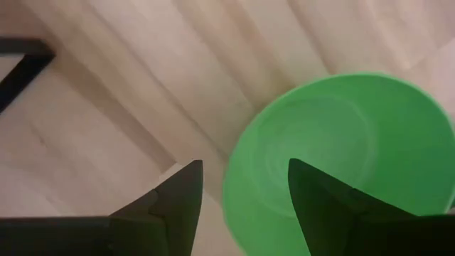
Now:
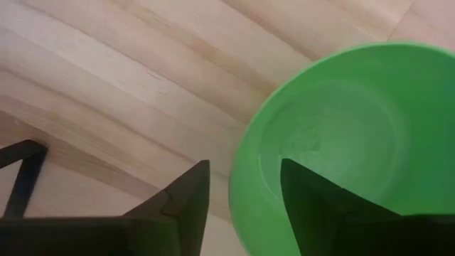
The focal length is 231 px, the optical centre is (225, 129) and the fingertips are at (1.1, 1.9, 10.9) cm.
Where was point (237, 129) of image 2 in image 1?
[246, 111]
